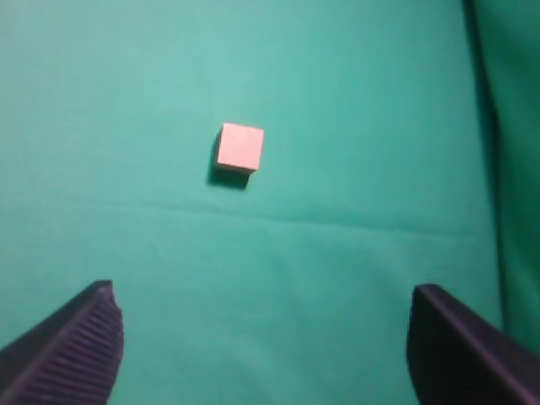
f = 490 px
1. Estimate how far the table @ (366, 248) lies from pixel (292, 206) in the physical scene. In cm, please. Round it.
Approx. 7 cm
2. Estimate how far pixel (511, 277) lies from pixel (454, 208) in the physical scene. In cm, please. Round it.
Approx. 7 cm
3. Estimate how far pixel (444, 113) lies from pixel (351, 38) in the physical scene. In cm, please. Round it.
Approx. 10 cm
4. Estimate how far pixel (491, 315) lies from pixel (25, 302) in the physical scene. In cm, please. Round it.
Approx. 35 cm
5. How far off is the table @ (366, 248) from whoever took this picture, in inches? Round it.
Approx. 15 in
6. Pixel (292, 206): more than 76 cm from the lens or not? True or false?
False
